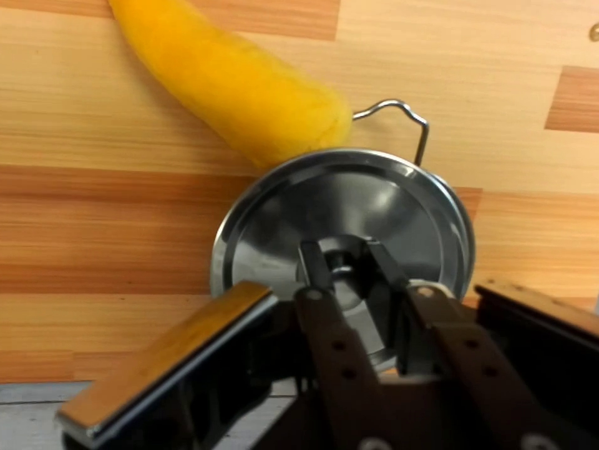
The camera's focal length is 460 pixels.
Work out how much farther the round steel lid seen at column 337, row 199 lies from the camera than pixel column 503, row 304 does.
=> It's 43 mm farther away.
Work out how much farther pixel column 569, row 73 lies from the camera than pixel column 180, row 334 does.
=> It's 110 mm farther away.
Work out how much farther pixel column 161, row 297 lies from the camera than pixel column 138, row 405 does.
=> It's 135 mm farther away.
